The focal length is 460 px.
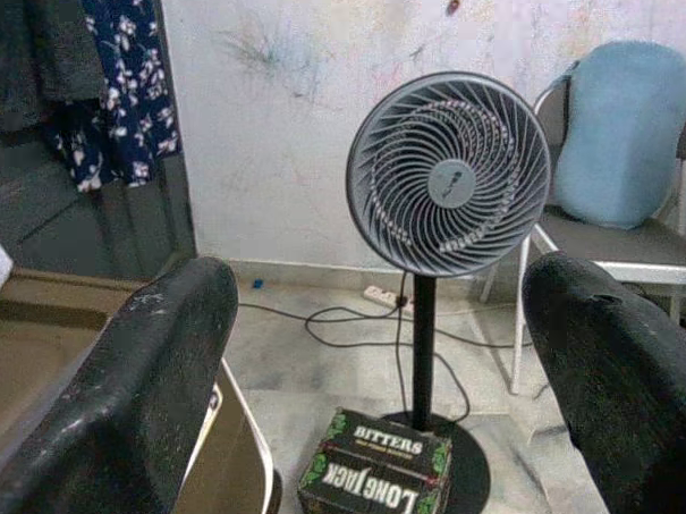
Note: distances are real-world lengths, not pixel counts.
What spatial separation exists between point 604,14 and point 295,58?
0.754 m

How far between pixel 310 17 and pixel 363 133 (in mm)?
731

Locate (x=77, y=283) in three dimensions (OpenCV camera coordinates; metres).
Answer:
(-0.177, 0.017, 0.309)

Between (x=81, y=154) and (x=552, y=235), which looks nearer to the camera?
(x=81, y=154)

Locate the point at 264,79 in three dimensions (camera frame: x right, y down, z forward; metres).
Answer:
(-0.203, -0.460, 1.201)

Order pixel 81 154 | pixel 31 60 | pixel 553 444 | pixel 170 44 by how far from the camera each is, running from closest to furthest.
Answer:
pixel 31 60
pixel 81 154
pixel 553 444
pixel 170 44

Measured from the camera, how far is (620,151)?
1.068 metres

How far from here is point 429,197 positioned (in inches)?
22.86

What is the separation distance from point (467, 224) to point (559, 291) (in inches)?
20.71

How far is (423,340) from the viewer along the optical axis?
0.798 metres

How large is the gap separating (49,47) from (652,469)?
2.731ft

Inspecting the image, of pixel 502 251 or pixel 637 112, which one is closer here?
pixel 502 251

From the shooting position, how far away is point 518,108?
1.810 ft

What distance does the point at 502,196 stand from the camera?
58.1 cm

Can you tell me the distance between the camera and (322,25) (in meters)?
1.137

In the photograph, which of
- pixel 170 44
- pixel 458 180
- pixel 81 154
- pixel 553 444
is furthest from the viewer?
pixel 170 44

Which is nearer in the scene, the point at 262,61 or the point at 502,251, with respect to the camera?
the point at 502,251

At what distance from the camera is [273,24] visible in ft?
3.749

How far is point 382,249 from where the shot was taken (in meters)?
0.599

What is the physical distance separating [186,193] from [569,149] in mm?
1033

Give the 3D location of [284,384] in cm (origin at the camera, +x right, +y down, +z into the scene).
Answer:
(-14.1, 30.3, 110.2)

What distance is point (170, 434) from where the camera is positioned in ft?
0.227

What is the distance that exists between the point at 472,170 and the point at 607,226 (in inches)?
28.07
